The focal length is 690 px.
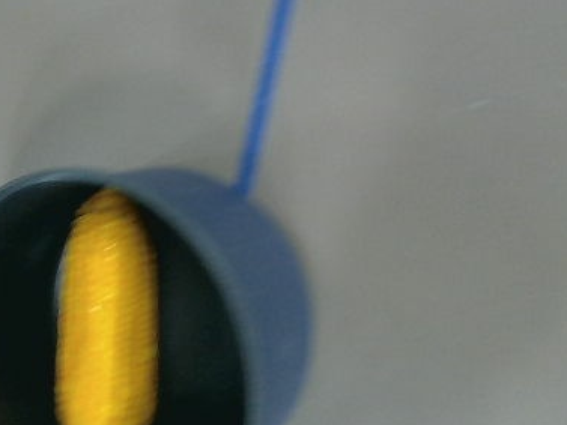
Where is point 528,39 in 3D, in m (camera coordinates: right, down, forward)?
(0.107, -0.076, 0.300)

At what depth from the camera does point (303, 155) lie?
34.3cm

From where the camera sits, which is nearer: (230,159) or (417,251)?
(417,251)

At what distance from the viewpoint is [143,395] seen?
37.1cm

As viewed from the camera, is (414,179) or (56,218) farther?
(56,218)

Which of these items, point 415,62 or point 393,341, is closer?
point 415,62

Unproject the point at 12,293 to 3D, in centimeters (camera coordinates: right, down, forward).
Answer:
(-14.7, 4.4, 38.0)

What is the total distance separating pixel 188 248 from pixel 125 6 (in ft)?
0.443

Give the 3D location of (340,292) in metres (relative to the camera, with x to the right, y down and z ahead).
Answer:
(0.028, 0.039, 0.346)

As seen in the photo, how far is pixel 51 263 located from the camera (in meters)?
0.393

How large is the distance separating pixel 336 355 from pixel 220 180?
4.16 inches

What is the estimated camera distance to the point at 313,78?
336mm

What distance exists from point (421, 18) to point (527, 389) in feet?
0.576

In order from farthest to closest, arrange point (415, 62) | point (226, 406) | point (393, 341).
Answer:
point (226, 406) → point (393, 341) → point (415, 62)

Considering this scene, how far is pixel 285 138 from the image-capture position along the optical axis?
345mm

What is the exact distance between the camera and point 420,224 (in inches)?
12.91

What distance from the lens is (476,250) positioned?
321 mm

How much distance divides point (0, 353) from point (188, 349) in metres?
0.102

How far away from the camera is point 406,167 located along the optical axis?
326 millimetres

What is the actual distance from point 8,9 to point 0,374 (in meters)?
0.206

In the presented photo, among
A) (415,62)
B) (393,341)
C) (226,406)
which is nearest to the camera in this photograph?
(415,62)

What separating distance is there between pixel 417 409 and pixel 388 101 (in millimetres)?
148

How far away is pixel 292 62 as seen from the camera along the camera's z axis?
339 mm
